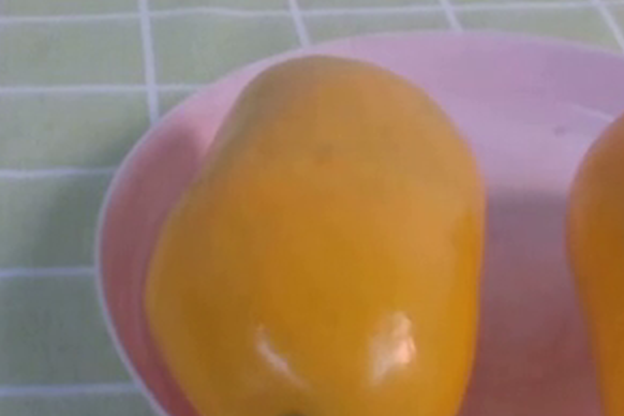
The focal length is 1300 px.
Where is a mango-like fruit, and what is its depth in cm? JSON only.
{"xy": [318, 249], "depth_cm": 23.3}
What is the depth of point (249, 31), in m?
0.399
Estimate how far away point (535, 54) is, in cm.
34.8
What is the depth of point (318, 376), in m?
0.223
